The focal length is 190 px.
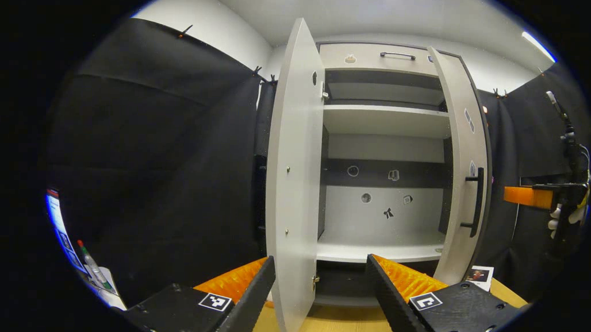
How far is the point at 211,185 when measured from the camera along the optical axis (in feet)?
2.849

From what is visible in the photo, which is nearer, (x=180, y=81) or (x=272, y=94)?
(x=180, y=81)

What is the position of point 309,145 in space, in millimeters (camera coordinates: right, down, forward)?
(26, -44, 347)

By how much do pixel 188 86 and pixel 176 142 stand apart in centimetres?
30.8

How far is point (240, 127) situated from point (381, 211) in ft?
3.000

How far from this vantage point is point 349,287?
0.488 metres

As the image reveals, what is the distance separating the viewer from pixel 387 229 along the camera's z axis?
2.003 feet

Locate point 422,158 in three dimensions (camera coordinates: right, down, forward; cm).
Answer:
(49.5, -4.3, 60.0)

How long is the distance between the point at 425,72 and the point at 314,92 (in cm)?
36.1

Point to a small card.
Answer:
[476,273]

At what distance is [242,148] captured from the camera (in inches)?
42.13

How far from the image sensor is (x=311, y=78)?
0.350 meters

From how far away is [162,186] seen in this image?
0.636m

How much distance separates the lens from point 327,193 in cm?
69.5

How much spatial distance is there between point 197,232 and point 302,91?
2.785 ft

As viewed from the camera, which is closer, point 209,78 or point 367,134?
point 367,134

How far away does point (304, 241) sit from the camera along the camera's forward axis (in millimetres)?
317

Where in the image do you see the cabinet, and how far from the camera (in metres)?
(386,141), 0.651 metres

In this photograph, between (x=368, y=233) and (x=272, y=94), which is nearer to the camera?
(x=368, y=233)
